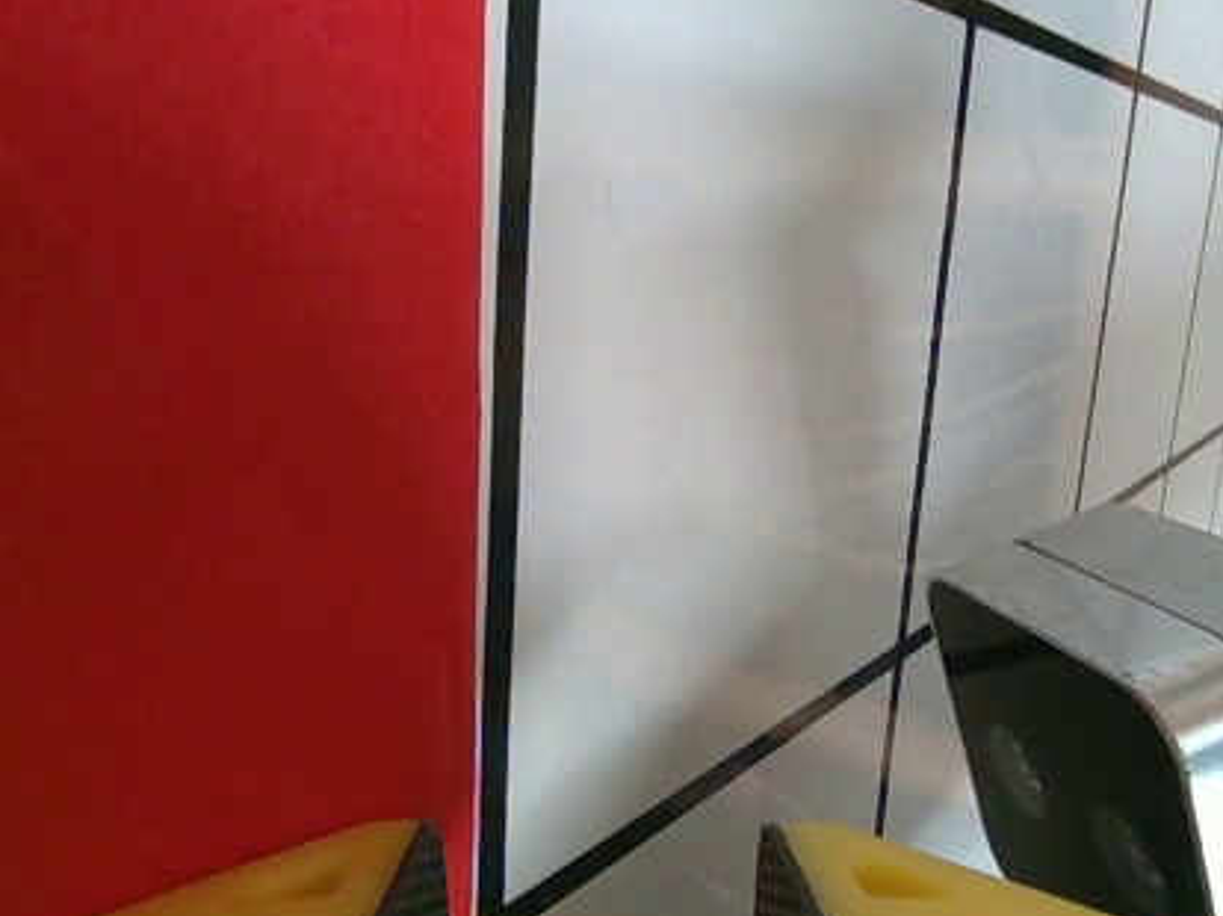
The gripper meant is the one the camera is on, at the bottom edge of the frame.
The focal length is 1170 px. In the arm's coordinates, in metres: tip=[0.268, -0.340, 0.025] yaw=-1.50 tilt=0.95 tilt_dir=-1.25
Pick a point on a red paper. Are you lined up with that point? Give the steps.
Red paper: at (66, 57)
Spot straight below the gripper: (460, 810)
Offset right in the picture ~ -0.030 m
Offset up in the picture ~ 0.062 m
Picture right, in the arm's axes = (cos(yaw), sin(yaw)) = (cos(-1.50), sin(-1.50)) = (0.071, -0.997)
Picture up, in the arm's axes = (-sin(yaw), cos(yaw)) = (0.997, 0.071)
Move = offset right * picture right + offset up * picture up = -0.030 * (0.071, -0.997) + 0.062 * (0.997, 0.071) = (0.060, 0.034) m
Target = tip + move = (0.268, -0.340) + (0.060, 0.034) = (0.328, -0.306) m
Length of the move = sqrt(0.060**2 + 0.034**2) = 0.069 m
Lined up (within 0.02 m)? 0.069 >= 0.02, so no
